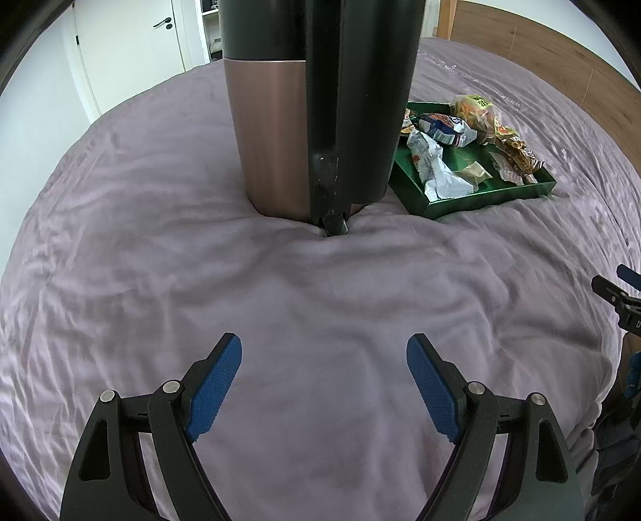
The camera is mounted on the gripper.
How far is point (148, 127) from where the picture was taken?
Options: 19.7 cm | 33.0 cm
33.0 cm
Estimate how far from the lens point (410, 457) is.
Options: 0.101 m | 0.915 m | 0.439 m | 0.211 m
0.101 m
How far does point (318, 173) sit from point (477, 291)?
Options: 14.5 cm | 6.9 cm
14.5 cm
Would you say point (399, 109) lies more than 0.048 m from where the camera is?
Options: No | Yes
Yes
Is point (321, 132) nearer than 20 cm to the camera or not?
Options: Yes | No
Yes
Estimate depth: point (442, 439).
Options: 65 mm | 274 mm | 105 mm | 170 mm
105 mm
